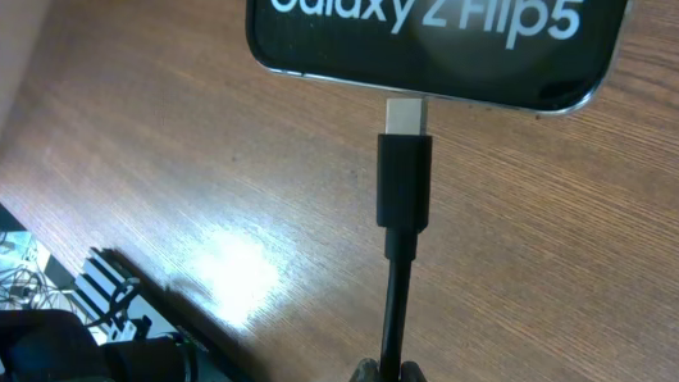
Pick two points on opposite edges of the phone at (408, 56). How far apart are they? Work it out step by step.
Physical size ~ 6.8 cm
Opposite edges: (254, 56), (613, 56)
Size in the image = 613 - 254 = 359 px
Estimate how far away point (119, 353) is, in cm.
32.1
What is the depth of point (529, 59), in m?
0.068
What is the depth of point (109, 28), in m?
0.550
